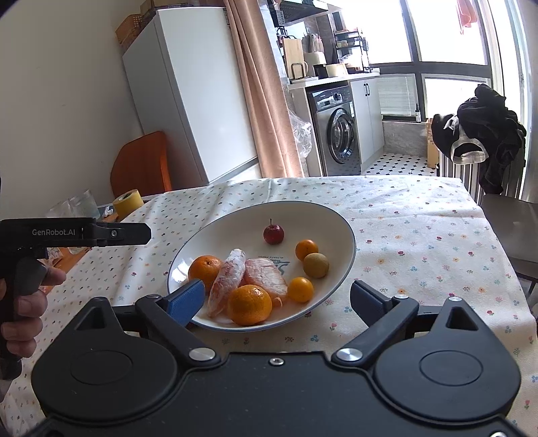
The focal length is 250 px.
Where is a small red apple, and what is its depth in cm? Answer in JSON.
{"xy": [273, 234], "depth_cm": 32.1}
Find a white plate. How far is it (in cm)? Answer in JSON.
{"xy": [346, 232], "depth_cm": 26.2}
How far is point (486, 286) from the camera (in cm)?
18.1
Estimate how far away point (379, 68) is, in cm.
219.6
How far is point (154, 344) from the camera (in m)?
0.056
